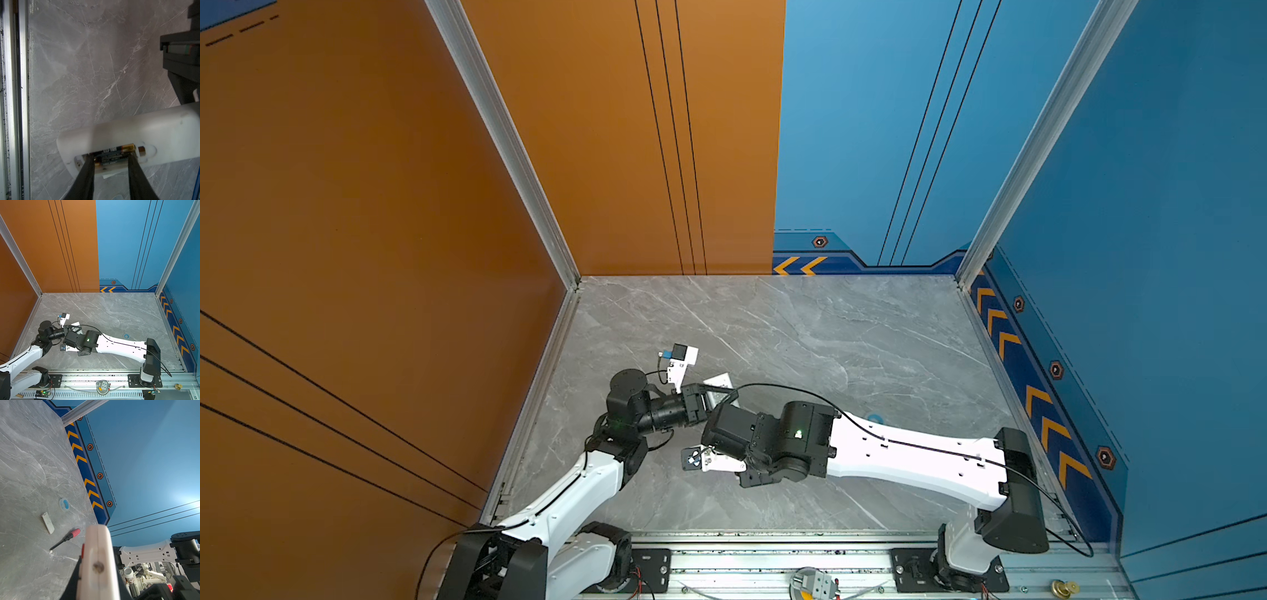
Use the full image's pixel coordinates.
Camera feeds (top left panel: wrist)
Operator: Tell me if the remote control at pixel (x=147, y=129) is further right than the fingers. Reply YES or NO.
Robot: YES
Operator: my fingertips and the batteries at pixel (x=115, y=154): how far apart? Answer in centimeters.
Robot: 0.6 centimeters
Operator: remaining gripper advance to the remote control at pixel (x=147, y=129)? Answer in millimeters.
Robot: 5 millimeters
